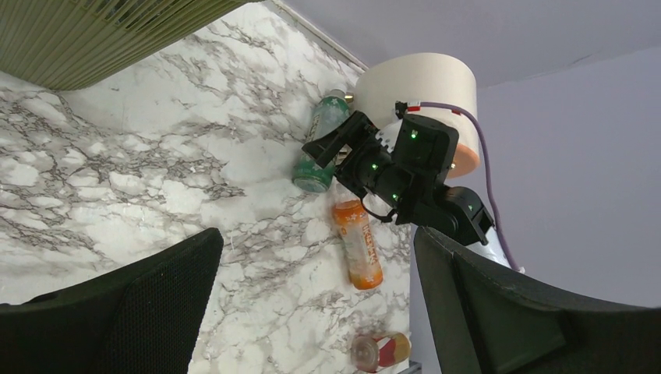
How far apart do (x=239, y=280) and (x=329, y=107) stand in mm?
331

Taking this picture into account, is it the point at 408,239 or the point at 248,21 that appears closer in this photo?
the point at 248,21

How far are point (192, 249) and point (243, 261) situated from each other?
40.8 cm

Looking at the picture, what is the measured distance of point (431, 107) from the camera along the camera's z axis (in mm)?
545

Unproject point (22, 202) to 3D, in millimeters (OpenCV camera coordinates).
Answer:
(-295, 11, 317)

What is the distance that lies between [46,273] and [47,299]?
1.097 feet

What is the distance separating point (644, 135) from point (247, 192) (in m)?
0.795

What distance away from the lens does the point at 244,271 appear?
506 millimetres

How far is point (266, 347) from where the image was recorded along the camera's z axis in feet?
1.738

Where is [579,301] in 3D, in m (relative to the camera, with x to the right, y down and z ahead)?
(0.051, 0.023, 0.069)

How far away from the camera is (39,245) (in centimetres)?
32.5

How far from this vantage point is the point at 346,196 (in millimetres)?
713

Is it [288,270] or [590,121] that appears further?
[590,121]

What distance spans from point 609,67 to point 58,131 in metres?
1.000

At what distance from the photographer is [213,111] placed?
482mm

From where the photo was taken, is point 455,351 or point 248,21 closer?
point 455,351

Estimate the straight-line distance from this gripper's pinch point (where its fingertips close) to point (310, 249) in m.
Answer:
0.480

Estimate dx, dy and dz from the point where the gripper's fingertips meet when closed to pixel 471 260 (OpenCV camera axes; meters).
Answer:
(0.049, 0.002, -0.047)

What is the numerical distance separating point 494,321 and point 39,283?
1.341 ft

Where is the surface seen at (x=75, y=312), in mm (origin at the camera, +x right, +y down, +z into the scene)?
(-49, 23, 64)

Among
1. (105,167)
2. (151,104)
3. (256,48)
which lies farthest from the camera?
(256,48)

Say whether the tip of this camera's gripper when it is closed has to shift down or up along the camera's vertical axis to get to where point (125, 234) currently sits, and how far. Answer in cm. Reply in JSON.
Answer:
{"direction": "down", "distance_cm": 3.1}

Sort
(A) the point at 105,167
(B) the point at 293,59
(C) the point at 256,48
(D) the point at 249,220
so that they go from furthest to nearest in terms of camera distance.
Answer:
1. (B) the point at 293,59
2. (C) the point at 256,48
3. (D) the point at 249,220
4. (A) the point at 105,167

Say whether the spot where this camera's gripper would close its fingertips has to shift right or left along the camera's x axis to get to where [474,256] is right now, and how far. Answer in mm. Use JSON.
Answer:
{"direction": "right", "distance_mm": 52}

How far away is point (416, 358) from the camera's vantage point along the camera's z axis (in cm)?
91.9

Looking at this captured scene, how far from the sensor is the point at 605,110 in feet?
2.402

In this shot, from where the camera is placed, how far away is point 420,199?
42.0cm
